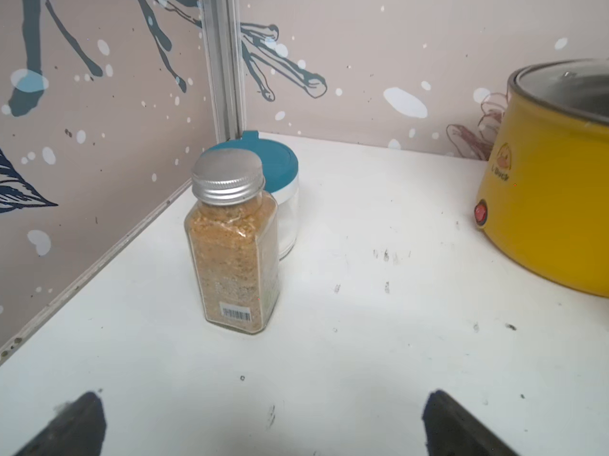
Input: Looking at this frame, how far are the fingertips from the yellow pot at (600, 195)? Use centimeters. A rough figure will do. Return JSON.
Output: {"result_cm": 25}
